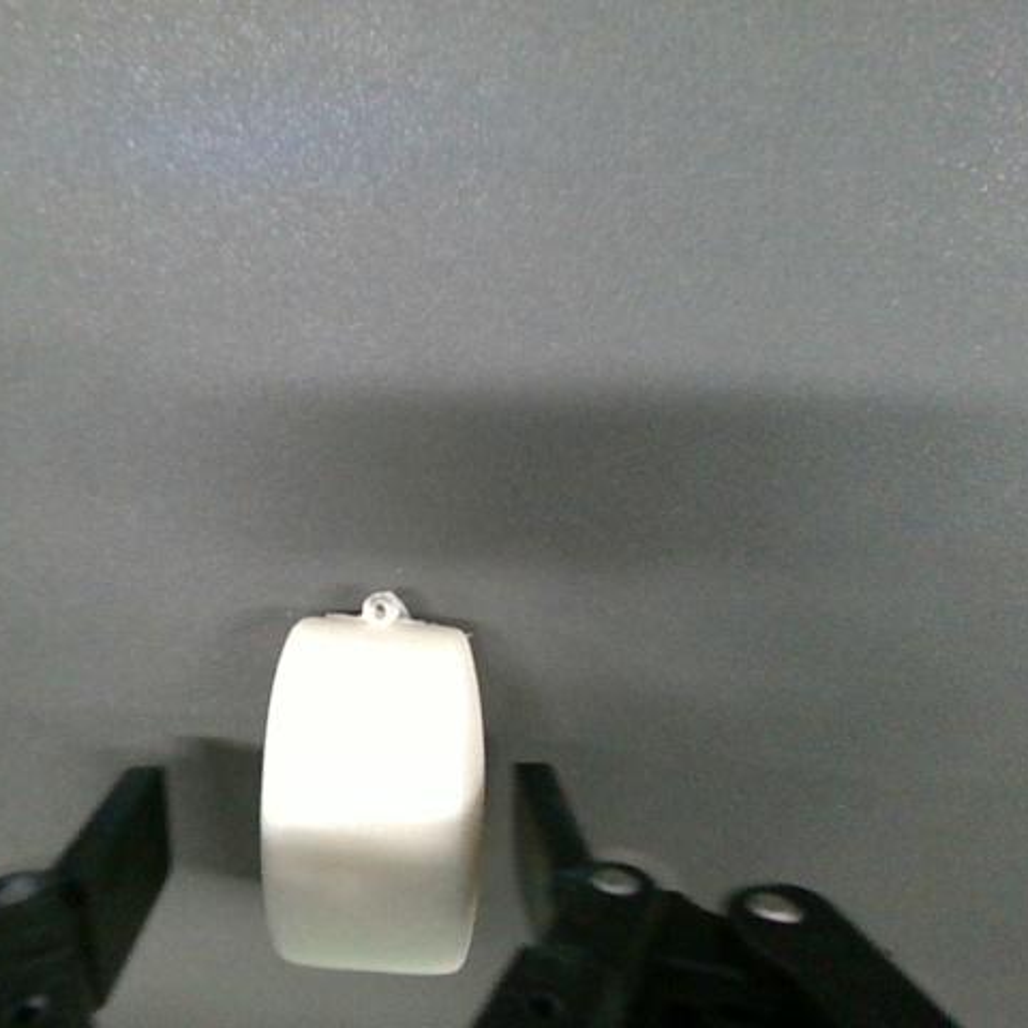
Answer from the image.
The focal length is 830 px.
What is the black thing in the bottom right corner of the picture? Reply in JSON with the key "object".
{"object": "gripper finger"}

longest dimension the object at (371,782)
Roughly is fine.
7 centimeters

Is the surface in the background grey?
Yes, the background surface is grey.

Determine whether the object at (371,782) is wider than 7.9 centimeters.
No

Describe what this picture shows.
A white, rounded object with a small loop at one end lies on a plain grey surface between the two black fingers of a gripper.

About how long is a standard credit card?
A standard credit card is about 8.6 centimetres long.

